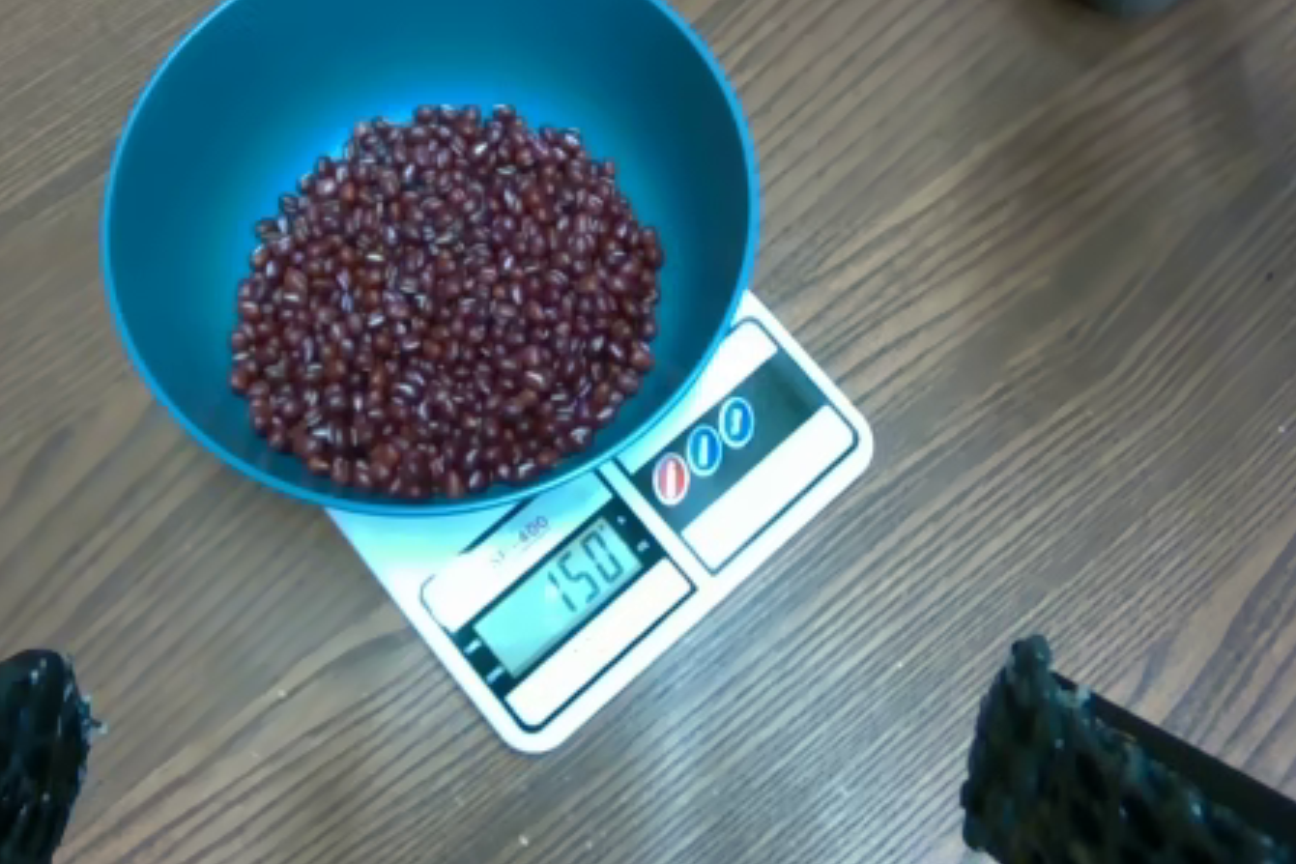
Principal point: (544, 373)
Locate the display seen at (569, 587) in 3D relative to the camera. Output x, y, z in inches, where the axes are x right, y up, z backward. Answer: (0.3, -2.6, -11.5)
